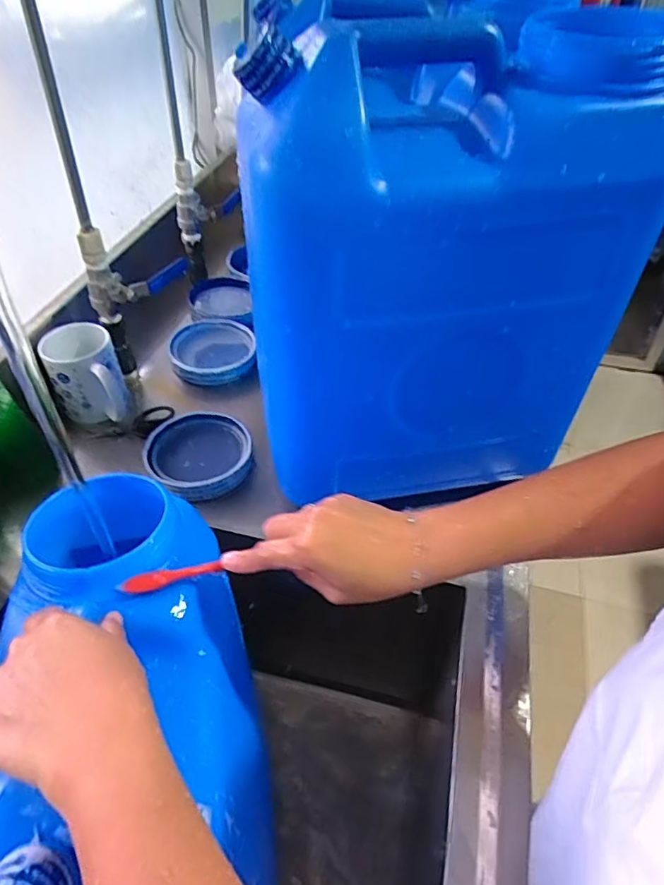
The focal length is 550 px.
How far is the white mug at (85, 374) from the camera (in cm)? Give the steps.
Edges: (67, 324), (101, 425)
Physical size: about 12.8 cm
Apparent size = sqrt((101 - 67)^2 + (425 - 324)^2) = 107 px
Depth = focal length * physical size / apparent size = 550 * 12.8 / 107 = 65.8 cm
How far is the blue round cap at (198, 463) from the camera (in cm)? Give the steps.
Edges: (142, 456), (253, 456)
Physical size: about 12.8 cm
Apparent size = 253 - 142 = 111 px
Depth = focal length * physical size / apparent size = 550 * 12.8 / 111 = 63.4 cm
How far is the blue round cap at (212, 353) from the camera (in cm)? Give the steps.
Edges: (168, 353), (256, 353)
Physical size: about 12.3 cm
Apparent size = 256 - 168 = 88 px
Depth = focal length * physical size / apparent size = 550 * 12.3 / 88 = 76.9 cm
